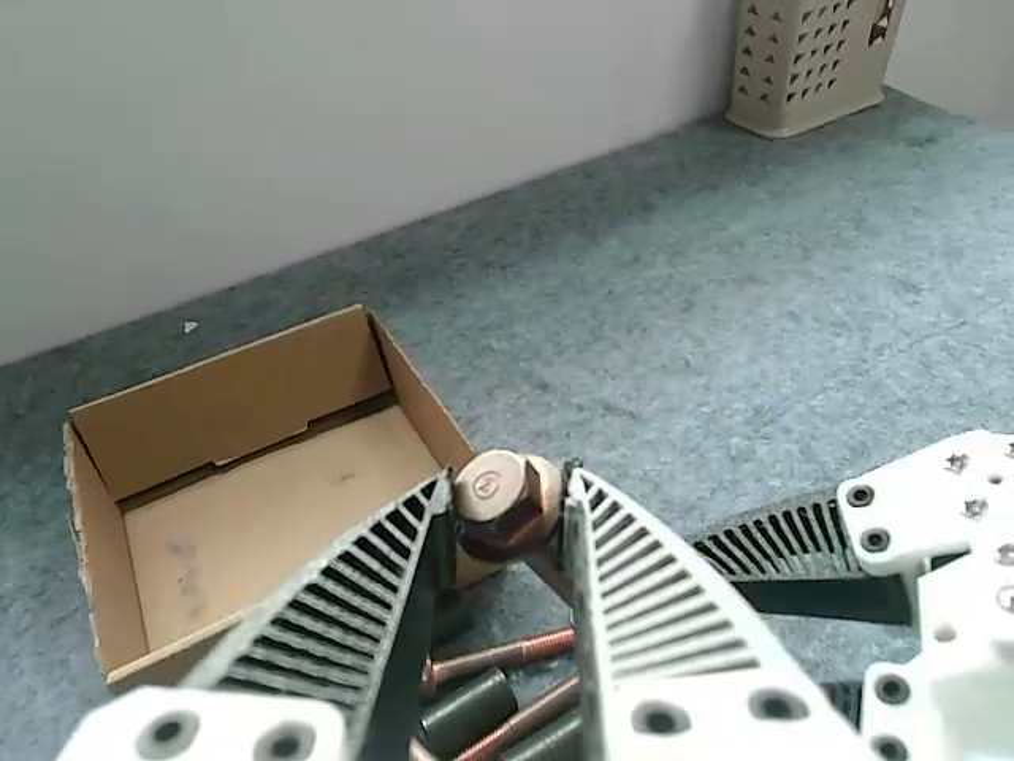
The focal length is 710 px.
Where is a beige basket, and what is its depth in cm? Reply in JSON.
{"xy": [808, 65], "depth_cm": 58.0}
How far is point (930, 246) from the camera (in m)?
0.485
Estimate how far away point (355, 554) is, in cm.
10.4
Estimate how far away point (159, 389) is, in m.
0.348
